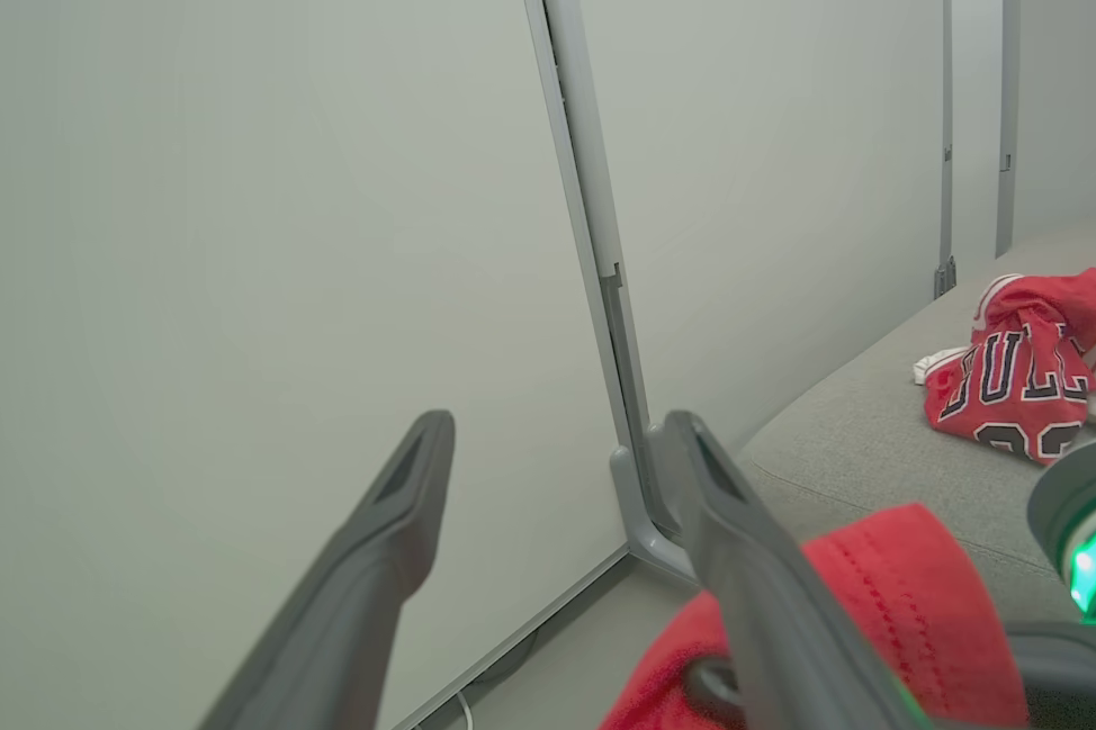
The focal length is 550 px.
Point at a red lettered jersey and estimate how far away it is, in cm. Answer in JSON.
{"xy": [1007, 391], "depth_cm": 41.8}
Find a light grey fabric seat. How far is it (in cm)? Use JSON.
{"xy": [847, 457], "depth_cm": 49.3}
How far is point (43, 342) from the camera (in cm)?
41.1
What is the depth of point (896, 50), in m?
1.094
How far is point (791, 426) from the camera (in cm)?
57.3
